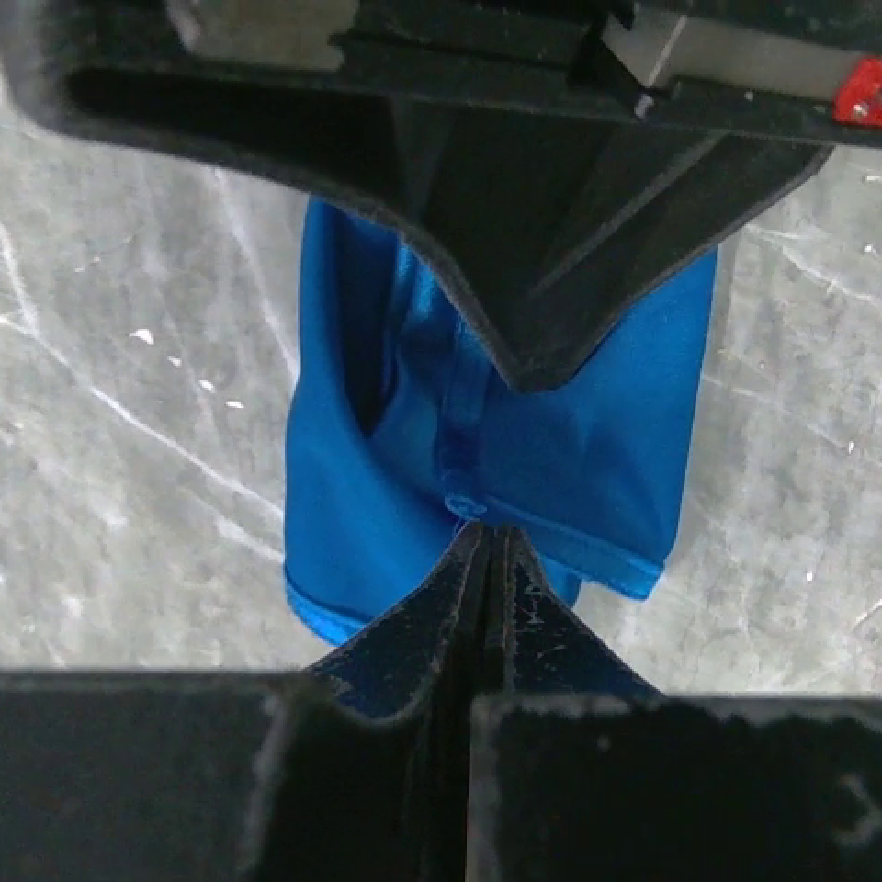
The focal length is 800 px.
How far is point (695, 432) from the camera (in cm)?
17.9
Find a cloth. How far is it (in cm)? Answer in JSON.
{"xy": [430, 451], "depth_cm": 17.3}
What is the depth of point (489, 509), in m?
0.17
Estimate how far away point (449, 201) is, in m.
0.10
